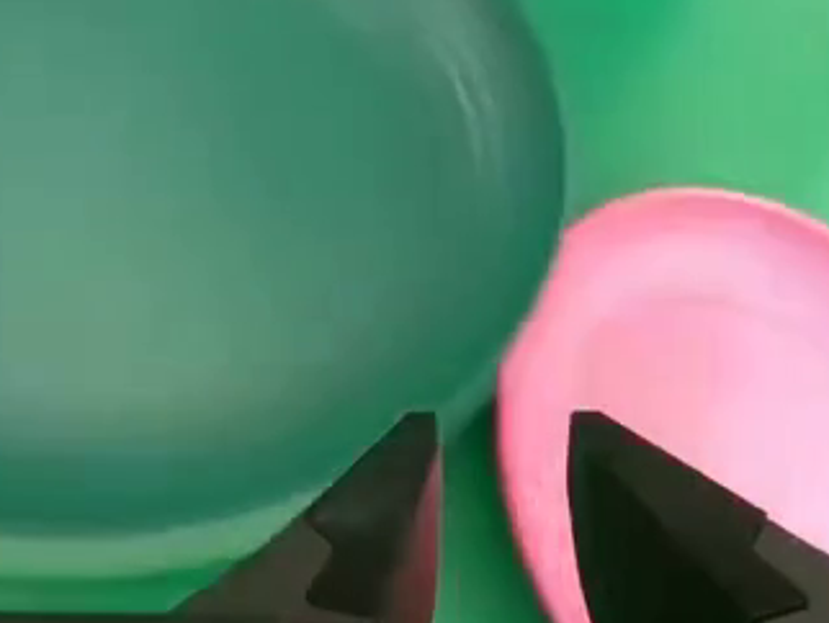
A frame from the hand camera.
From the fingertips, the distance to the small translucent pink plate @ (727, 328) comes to 8.2 inches.
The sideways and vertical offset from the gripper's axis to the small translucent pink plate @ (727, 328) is 3.8 inches to the right and 2.1 inches down.
